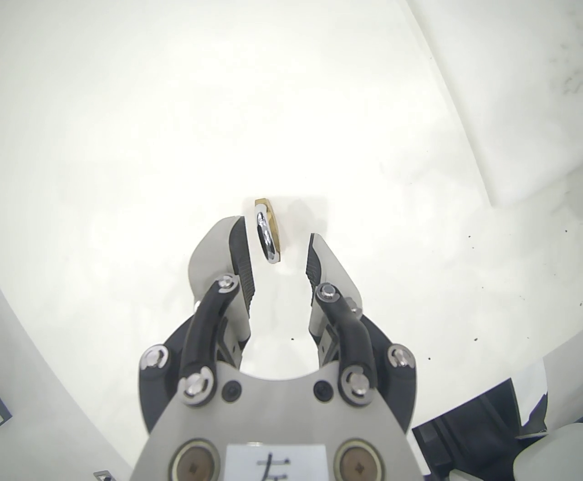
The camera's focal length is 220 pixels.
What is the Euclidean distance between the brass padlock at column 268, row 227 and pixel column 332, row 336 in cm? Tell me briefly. roughly 8.4 cm
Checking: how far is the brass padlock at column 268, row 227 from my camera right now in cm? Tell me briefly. About 14.3 cm from the camera.
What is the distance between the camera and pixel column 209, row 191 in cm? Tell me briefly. Pixel column 209, row 191 sits about 17.2 cm away.
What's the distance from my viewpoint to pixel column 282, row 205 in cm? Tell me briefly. Maybe 17.4 cm.
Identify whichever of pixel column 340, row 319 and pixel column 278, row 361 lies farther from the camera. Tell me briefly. It's pixel column 278, row 361.
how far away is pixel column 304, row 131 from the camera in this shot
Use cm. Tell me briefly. It's about 16.5 cm away.
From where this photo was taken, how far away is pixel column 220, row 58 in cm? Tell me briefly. Close to 15.5 cm.
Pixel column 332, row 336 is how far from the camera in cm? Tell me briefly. Somewhere near 7.5 cm.
